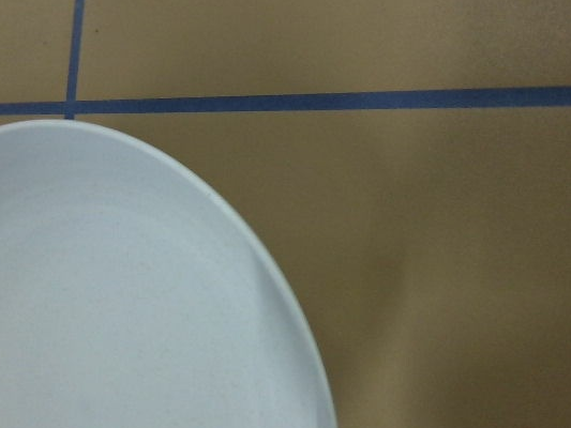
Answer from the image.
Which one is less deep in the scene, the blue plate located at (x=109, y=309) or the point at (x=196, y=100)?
the blue plate located at (x=109, y=309)
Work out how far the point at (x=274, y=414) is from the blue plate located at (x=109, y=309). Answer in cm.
7.5 cm
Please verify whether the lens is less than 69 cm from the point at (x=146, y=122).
yes
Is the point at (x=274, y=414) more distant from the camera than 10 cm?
yes
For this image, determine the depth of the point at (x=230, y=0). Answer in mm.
320 mm
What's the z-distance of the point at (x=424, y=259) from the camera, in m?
0.265 m
